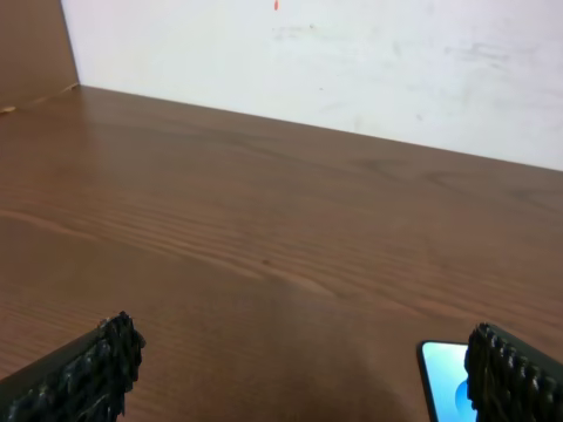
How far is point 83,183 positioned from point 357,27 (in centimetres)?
40.4

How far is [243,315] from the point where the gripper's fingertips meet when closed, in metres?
0.21

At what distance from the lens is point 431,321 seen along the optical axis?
29.7 centimetres

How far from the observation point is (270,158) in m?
0.51

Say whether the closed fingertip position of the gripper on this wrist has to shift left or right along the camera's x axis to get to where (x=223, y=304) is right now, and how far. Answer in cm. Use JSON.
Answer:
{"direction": "left", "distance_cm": 4.9}

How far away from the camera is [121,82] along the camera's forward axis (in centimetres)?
66.8

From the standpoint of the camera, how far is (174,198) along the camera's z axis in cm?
41.8

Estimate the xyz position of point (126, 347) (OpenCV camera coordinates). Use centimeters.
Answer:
(-3.9, 3.4, 9.8)

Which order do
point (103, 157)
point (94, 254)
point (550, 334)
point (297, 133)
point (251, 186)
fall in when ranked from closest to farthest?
1. point (550, 334)
2. point (94, 254)
3. point (251, 186)
4. point (103, 157)
5. point (297, 133)

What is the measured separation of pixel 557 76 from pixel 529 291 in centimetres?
32.8

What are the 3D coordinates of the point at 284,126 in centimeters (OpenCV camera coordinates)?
(0.5, -13.4, 60.3)

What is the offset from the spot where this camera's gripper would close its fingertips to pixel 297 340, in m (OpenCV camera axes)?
(0.007, 0.061, 0.182)

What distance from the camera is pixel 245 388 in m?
0.24

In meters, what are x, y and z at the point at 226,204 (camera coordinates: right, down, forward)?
(-0.058, -0.007, 0.416)

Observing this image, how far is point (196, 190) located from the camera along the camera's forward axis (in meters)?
0.43

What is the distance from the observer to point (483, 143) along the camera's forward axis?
1.821 feet

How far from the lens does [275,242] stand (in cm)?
36.8

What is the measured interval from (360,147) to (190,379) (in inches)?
16.21

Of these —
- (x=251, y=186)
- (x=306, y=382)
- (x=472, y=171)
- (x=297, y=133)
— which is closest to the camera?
(x=306, y=382)

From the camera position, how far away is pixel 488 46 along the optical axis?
49.0 cm

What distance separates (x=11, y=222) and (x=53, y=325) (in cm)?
14.8

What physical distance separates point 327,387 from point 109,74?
63.4cm

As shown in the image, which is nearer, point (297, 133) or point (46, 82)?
point (297, 133)

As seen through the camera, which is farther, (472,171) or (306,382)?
(472,171)

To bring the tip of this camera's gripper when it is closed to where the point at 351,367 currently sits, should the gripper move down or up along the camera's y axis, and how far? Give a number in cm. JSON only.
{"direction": "down", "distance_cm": 7.5}

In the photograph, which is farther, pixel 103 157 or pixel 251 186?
pixel 103 157

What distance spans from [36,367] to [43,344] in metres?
0.23
